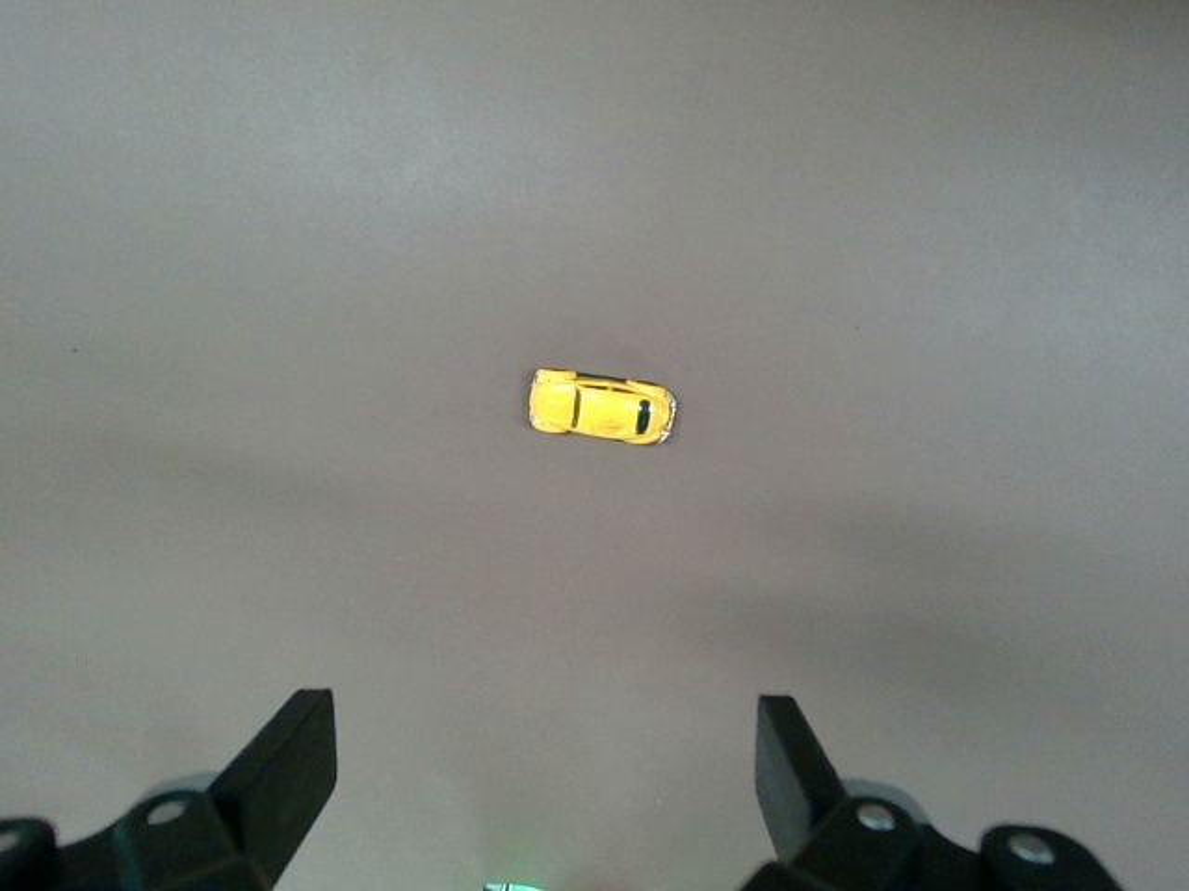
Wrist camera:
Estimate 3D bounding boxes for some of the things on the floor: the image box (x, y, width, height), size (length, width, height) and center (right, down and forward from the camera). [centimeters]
1. yellow toy car: [529, 368, 147, 78], [10.7, 4.6, 3.6], [0.7, -3.0, 53.9] cm

